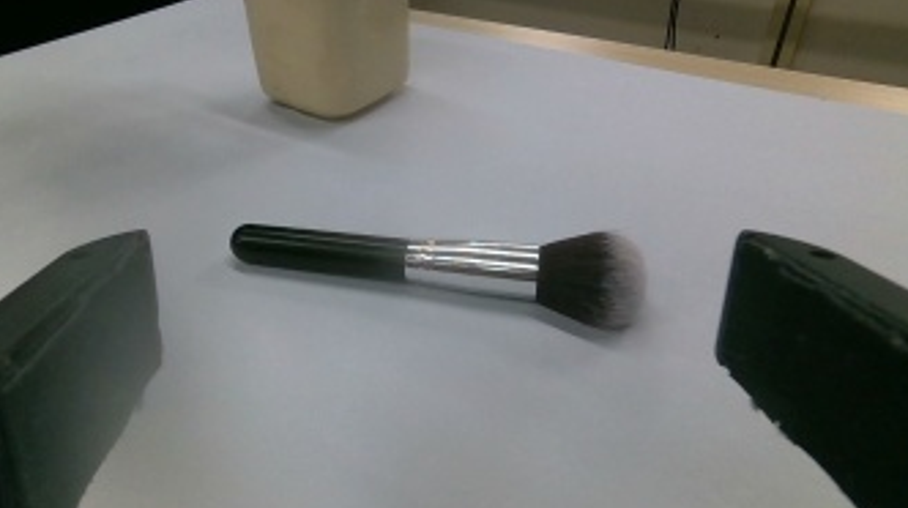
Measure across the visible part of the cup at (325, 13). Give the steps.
True size ≈ 9.6 cm
Edge pixels: (248, 17), (407, 9)
Apparent size = sqrt((407 - 248)^2 + (17 - 9)^2) = 159 px
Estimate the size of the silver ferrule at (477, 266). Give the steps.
True size ≈ 5.0 cm
Edge pixels: (405, 262), (536, 271)
Apparent size = sqrt((536 - 405)^2 + (271 - 262)^2) = 131 px
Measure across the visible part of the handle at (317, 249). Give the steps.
True size ≈ 1.8 cm
Edge pixels: (315, 272), (320, 229)
Apparent size = sqrt((320 - 315)^2 + (272 - 229)^2) = 43 px
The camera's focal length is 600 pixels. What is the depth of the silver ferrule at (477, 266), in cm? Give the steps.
Depth = focal length * true size / apparent size = 600 * 5.0 / 131 = 22.9 cm
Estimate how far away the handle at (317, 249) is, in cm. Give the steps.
Depth = focal length * true size / apparent size = 600 * 1.8 / 43 = 25.1 cm
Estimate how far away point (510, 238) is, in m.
0.261
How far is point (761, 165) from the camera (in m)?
0.298
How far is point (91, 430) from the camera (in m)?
0.074
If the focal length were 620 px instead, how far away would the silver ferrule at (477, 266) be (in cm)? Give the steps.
Depth = focal length * true size / apparent size = 620 * 5.0 / 131 = 23.7 cm
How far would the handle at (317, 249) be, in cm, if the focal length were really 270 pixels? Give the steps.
Depth = focal length * true size / apparent size = 270 * 1.8 / 43 = 11.3 cm
